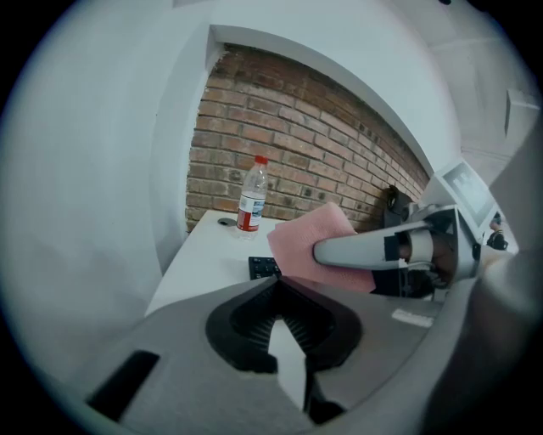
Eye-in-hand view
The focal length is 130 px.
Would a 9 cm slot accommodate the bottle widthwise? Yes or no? Yes
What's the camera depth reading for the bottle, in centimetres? Around 30.4 cm
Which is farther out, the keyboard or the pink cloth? The keyboard
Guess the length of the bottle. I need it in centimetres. Around 22.1 cm
